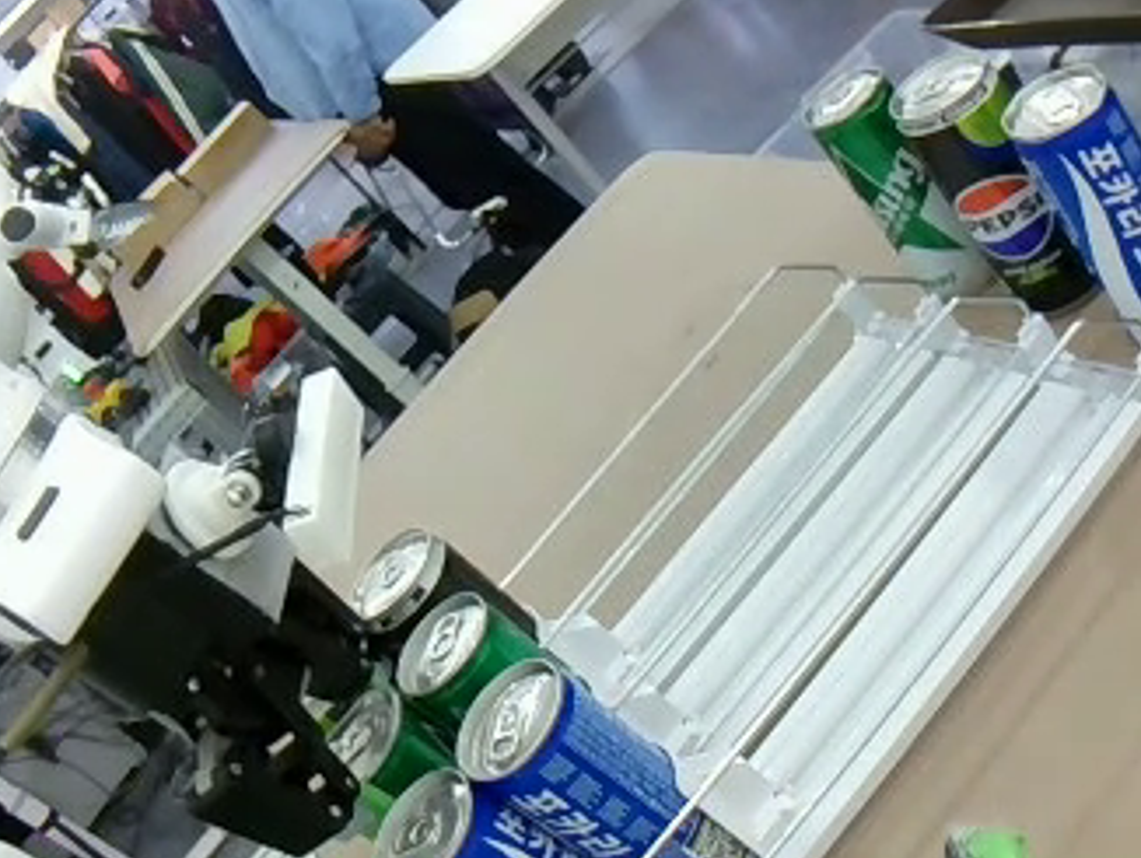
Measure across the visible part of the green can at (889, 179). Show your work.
Physical size ≈ 13.5 cm
Opposite edges: (833, 77), (951, 292)
Apparent size = √((951 − 833)² + (292 − 77)²) = 245 px
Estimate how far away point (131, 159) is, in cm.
344.9
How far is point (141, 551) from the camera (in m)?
0.41
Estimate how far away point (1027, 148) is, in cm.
51.6
